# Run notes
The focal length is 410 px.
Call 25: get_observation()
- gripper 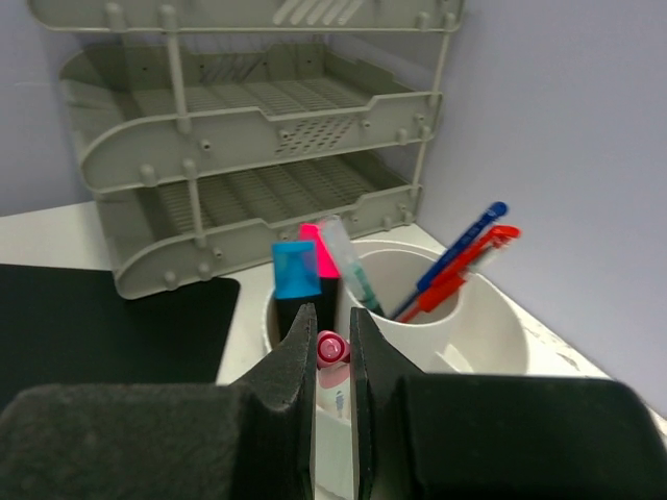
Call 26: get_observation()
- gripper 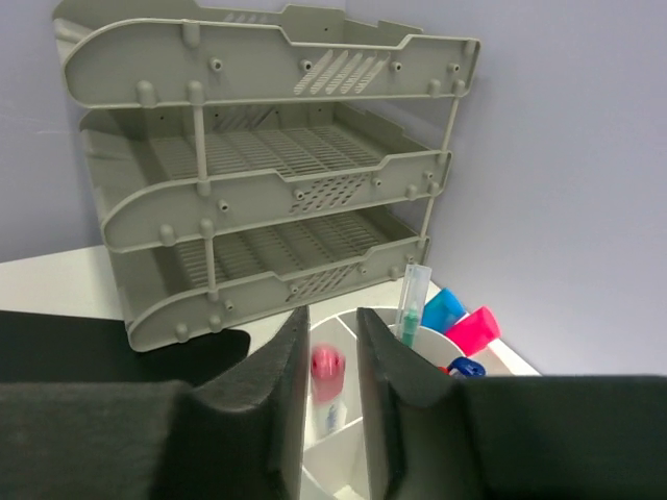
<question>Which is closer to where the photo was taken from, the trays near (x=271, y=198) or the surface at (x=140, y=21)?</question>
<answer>The surface at (x=140, y=21), it seems.</answer>
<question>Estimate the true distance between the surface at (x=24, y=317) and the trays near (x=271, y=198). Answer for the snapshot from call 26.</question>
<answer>About 0.252 m apart.</answer>
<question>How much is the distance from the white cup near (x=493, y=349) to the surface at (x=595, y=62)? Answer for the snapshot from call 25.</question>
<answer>It's about 0.218 m.</answer>
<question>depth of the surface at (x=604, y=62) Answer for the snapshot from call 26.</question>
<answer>Its depth is about 0.292 m.</answer>
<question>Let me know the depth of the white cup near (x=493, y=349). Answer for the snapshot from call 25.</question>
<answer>0.248 m, roughly.</answer>
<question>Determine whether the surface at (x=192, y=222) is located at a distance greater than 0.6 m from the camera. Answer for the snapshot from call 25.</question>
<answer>Nope</answer>
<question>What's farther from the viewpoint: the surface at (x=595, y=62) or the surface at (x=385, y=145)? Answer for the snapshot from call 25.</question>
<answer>The surface at (x=385, y=145) lies farther out.</answer>
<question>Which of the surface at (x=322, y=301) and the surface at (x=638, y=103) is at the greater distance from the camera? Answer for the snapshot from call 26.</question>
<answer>I think the surface at (x=322, y=301).</answer>
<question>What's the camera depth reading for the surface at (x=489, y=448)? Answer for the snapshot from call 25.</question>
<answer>Somewhere near 0.031 m.</answer>
